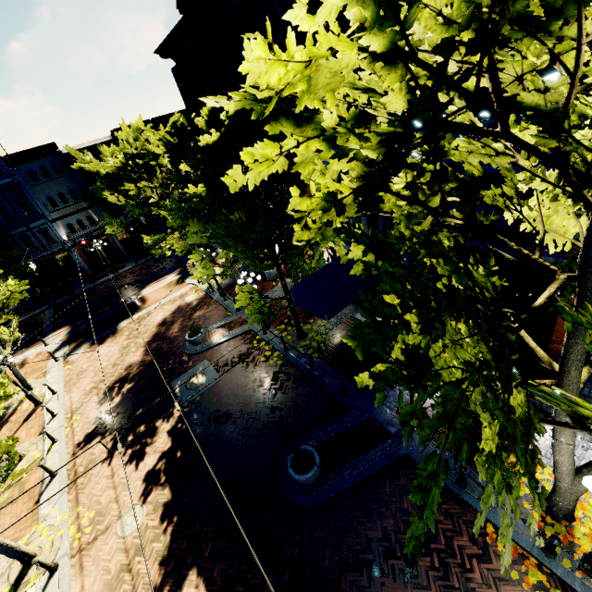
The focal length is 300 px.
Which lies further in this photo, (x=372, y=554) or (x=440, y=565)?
(x=372, y=554)

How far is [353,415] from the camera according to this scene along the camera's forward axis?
10.8 meters

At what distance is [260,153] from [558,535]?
10435mm

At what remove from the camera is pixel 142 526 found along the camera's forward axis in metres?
9.68

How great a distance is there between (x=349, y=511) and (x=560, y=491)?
514cm

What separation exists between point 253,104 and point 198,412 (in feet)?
43.4

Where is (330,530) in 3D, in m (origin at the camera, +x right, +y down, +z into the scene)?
(0.97, 6.59, 8.31)

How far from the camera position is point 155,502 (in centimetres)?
1022

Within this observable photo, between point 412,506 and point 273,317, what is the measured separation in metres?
7.30

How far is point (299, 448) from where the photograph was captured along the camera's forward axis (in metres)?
9.66

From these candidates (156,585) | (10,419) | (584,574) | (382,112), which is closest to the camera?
(382,112)

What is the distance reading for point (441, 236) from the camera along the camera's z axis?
5508 mm

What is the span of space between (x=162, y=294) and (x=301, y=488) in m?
19.1

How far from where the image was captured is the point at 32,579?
908cm

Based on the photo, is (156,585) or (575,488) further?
(156,585)

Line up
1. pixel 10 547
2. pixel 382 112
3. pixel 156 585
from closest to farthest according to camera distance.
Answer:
1. pixel 382 112
2. pixel 156 585
3. pixel 10 547

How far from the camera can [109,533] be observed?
979 cm

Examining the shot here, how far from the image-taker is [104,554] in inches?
366

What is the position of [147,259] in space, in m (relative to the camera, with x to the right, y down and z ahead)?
(-15.72, -3.87, 31.34)

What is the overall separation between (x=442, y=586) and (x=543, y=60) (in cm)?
985

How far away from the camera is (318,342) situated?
14406 millimetres

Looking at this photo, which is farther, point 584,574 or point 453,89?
point 584,574

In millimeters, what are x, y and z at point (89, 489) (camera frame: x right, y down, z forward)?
(-7874, 7381, 11273)
